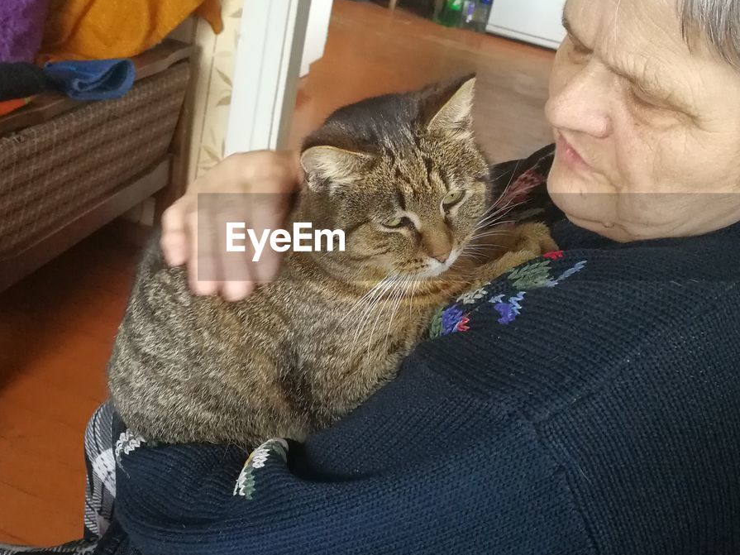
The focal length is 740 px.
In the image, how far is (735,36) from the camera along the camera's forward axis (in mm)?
575

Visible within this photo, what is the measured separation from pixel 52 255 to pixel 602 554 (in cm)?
170

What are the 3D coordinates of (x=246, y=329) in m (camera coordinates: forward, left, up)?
(0.99, 0.16, -0.07)

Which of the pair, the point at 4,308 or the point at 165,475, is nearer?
the point at 165,475

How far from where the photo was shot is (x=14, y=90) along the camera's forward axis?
58.6 inches

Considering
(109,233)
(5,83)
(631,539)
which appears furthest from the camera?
(109,233)

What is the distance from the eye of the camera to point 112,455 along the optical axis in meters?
1.06

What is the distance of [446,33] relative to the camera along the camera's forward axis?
16.0 ft

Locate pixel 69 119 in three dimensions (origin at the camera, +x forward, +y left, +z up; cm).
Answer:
(169, 70, 37)

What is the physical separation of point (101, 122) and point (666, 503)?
1.64 m

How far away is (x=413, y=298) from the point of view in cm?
100

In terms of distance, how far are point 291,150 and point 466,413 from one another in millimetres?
678

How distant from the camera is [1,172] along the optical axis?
1551 mm

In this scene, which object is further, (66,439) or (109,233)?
(109,233)

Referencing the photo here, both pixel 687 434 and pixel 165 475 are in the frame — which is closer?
pixel 687 434

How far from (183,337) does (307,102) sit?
7.88 ft

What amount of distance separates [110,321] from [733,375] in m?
1.83

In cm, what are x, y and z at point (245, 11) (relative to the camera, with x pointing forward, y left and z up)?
(205, 35, 75)

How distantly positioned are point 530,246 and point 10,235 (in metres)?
1.31

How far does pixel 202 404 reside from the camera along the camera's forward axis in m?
1.00

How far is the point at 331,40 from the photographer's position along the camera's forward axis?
4132 mm

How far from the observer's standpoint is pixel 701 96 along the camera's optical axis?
61 cm

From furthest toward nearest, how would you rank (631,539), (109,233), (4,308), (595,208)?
(109,233) > (4,308) > (595,208) > (631,539)
